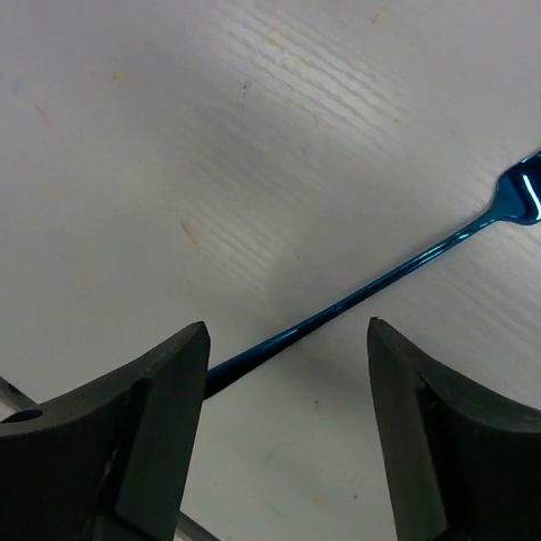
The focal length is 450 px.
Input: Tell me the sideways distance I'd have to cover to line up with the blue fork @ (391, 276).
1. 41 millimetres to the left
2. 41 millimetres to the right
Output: 2.
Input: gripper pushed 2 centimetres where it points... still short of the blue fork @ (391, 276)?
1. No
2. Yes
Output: 2.
